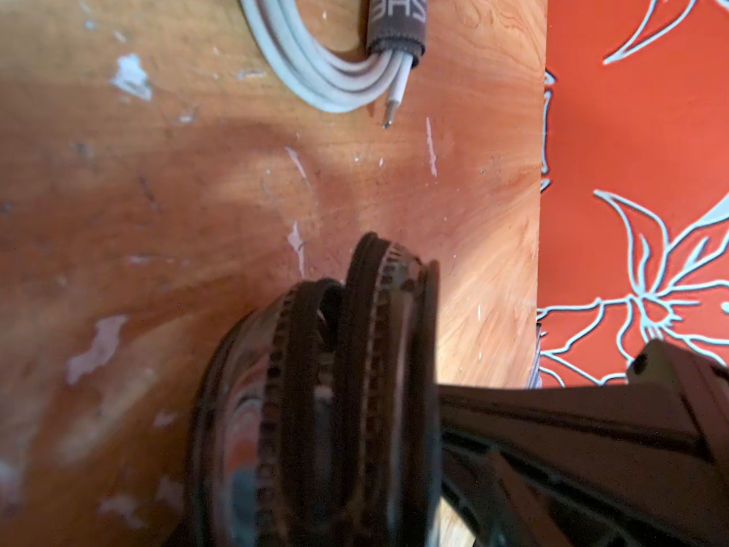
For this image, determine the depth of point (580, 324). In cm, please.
61.8 cm.
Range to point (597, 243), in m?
0.571 m.
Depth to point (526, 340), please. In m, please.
0.449 m.
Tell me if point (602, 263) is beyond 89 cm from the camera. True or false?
False.
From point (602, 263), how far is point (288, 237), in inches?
24.0 in.
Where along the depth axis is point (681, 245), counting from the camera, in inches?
20.4 in.
